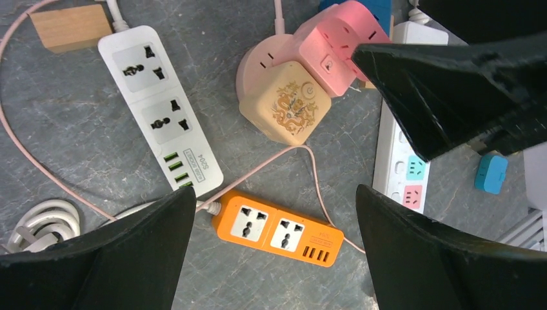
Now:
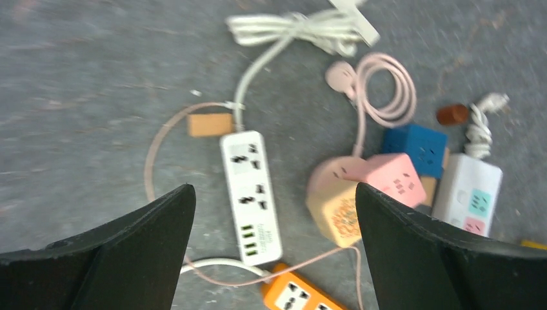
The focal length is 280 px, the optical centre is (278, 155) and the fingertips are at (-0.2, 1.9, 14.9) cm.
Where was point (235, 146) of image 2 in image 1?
[122, 53]
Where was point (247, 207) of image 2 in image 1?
[164, 132]
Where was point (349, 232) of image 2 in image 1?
[298, 125]
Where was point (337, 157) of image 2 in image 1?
[260, 43]
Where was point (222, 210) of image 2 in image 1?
[137, 145]
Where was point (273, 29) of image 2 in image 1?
out of view
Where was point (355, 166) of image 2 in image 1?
[281, 46]
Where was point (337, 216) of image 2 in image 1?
[279, 113]
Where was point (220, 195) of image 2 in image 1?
[128, 126]
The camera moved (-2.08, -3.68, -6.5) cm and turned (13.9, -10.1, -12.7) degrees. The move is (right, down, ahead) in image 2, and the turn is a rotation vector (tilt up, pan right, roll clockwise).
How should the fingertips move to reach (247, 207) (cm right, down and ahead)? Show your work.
In image 1: (164, 132)
Lens distortion: small
With the camera's turn undone = (164, 132) rotated by (-13.9, 10.1, 12.7) degrees = (218, 181)
Shift in x = 218 - 247 = -29 px
Pixels from centre = 218 - 278 = -60 px
Depth = (focal length * move right - pixels from centre * move ahead) / shift = (280 * (-2.08) - (-60) * (-6.5)) / (-29) = (-582.4 - 390) / (-29) = -972.4 / (-29) = 33.5 cm
Right of the camera = (x - centre x) * depth / focal length = (247 - 278) * 33.5 / 280 = -3.7 cm
Down from the camera = (y - centre y) * depth / focal length = (207 - 155) * 33.5 / 280 = 6.2 cm
Offset = (right, down, depth) - fingertips = (-3.7, 6.2, 33.5) - (-0.2, 1.9, 14.9) = (-3.5, 4.3, 18.6) cm
Between the fingers? no
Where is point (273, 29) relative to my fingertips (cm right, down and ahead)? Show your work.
In image 1: out of view, so can't triangulate
Depth ~ 34.4 cm
Right of the camera ~ -0.5 cm
Down from the camera ~ -15.6 cm
Offset = (right, down, depth) - fingertips = (-0.5, -15.6, 34.4) - (-0.2, 1.9, 14.9) = (-0.3, -17.5, 19.5) cm
Between the fingers? no
